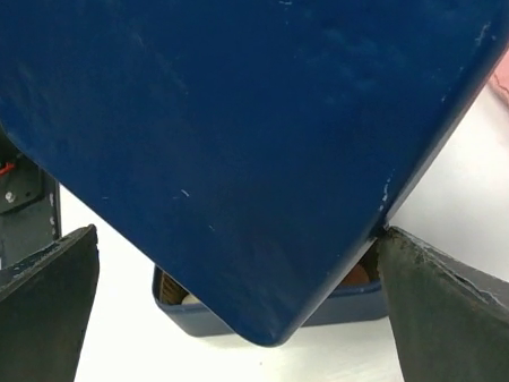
does moving the blue box near (355,303) to the blue lid near (246,53) mean bringing it closer to the camera or farther from the camera?
Closer
In this frame, does nudging the blue box near (355,303) right put more distance between it and the gripper? (Y/N)
Y
To get to the blue lid near (246,53), must the blue box near (355,303) move right or left in the picture?
Left
To reach the blue lid near (246,53) in this image, which way should the blue box near (355,303) go vertically?
Up
